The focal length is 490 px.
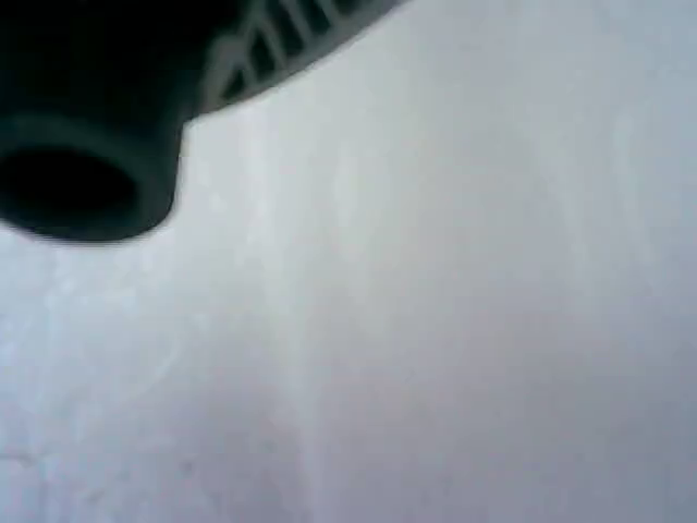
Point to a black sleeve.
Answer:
[82, 162]

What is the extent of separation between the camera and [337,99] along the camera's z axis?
211 mm

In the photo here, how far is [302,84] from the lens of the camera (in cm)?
21.1

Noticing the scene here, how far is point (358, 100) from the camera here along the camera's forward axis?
0.210 metres
